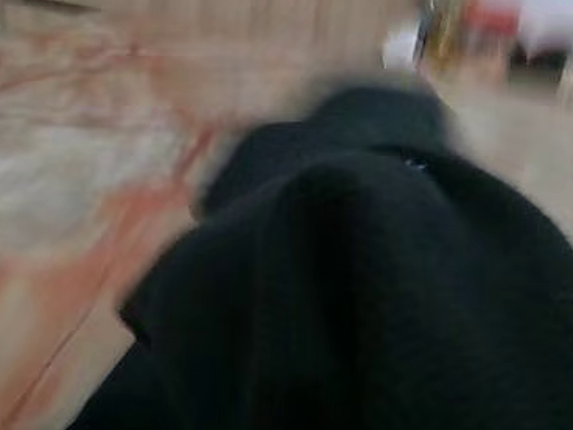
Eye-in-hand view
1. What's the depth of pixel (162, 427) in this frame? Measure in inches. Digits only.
8.3
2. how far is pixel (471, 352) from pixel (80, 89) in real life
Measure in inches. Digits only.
19.8
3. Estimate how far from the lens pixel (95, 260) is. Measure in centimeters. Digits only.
31.5
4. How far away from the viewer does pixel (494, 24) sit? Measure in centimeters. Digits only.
104.6
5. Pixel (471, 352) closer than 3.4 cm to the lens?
No.
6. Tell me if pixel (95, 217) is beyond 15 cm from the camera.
Yes.
